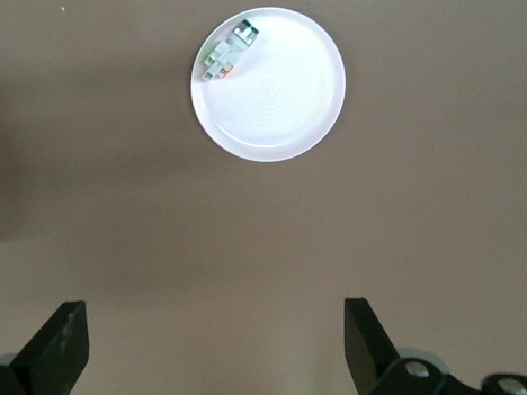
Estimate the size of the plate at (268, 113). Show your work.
Real size ≈ 18.5 cm
Edges: (190, 84), (345, 84)
Apparent size = 345 − 190 = 155 px
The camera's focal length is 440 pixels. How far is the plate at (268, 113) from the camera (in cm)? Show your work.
Depth = focal length × real size / apparent size = 440 × 18.5 / 155 = 52.5 cm
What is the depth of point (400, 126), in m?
0.555
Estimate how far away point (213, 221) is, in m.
0.584
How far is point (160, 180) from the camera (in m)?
0.567
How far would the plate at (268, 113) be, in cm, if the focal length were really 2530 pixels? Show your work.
Depth = focal length × real size / apparent size = 2530 × 18.5 / 155 = 302.0 cm
